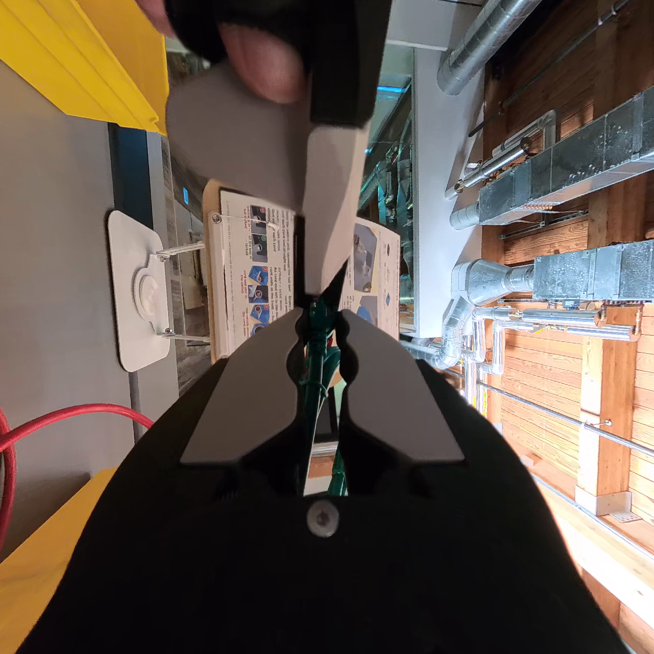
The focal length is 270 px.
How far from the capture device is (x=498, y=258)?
3.11 meters

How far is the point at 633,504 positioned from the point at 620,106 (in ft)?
8.78

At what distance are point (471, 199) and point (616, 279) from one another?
179.9 cm

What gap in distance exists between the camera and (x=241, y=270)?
0.40 m

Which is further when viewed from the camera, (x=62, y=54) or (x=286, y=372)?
(x=62, y=54)

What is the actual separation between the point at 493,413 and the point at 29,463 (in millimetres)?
3852

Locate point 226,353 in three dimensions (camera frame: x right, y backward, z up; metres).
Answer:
(-0.140, -0.381, -0.037)

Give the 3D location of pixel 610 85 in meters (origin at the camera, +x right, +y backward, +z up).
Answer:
(1.845, -1.787, 1.574)

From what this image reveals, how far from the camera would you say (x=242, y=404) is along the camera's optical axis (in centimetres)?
7.8

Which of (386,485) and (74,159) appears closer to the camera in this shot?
(386,485)

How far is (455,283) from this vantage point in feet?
9.58

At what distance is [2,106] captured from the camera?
228 mm

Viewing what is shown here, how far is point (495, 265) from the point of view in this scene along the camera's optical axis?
2.52m

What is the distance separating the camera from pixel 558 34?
238.5 centimetres

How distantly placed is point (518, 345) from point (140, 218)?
349.6cm

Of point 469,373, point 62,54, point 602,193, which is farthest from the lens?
point 469,373

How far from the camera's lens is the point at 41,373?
254mm

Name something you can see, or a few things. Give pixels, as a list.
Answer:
- switch (300, 262)
- green cord (316, 339)
